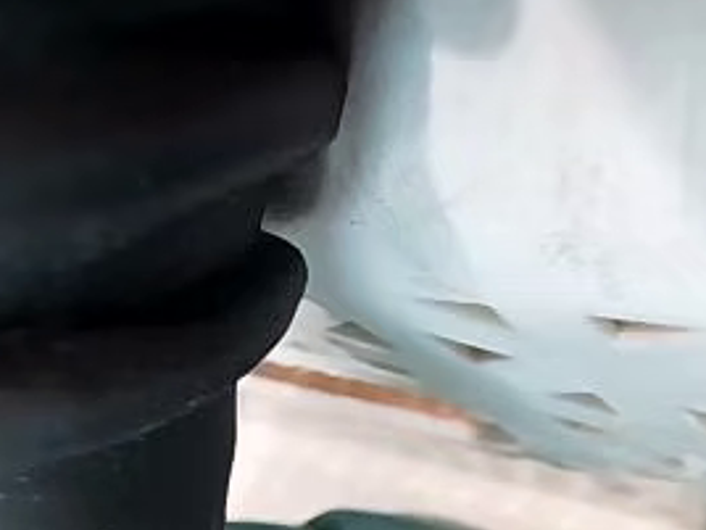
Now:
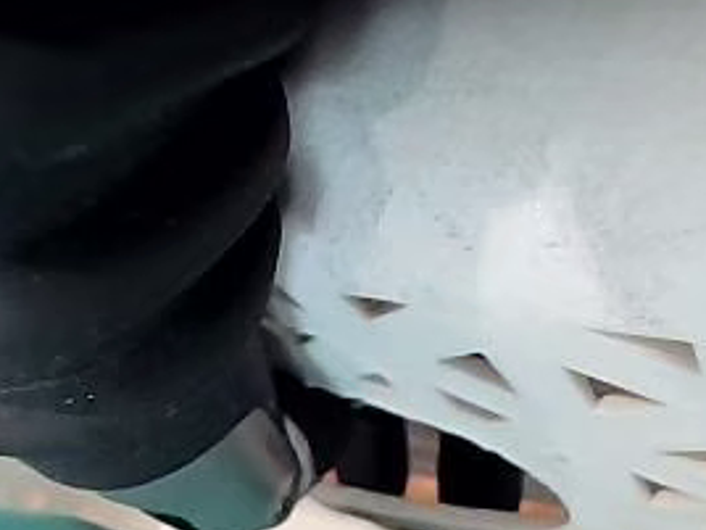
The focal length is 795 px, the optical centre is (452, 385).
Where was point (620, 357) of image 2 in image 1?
moved
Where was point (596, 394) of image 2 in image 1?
moved
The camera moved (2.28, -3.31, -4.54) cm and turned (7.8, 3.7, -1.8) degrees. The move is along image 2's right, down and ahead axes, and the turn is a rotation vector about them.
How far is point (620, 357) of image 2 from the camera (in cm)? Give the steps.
Match in image 1: it moved, so can't triangulate
Depth ≈ 6.8 cm
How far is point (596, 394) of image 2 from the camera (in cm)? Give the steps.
Match in image 1: it moved, so can't triangulate
Depth ≈ 7.7 cm
